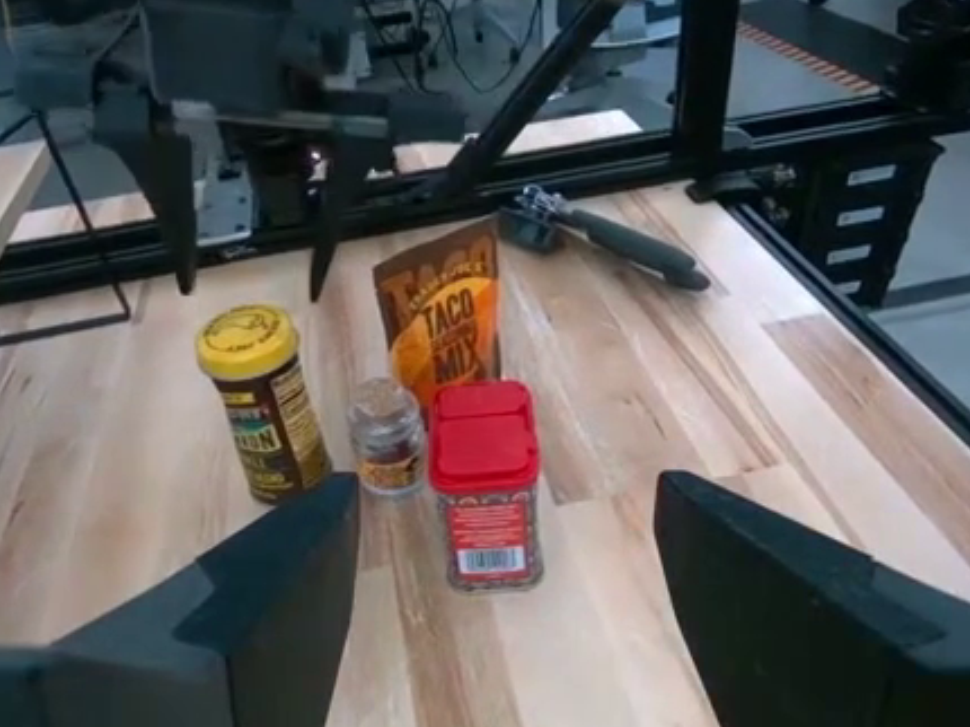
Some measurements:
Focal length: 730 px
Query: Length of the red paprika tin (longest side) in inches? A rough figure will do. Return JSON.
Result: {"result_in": 4}
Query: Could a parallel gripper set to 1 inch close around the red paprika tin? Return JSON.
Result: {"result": false}
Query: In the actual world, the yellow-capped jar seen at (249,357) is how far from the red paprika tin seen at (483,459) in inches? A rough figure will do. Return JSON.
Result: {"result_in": 5}
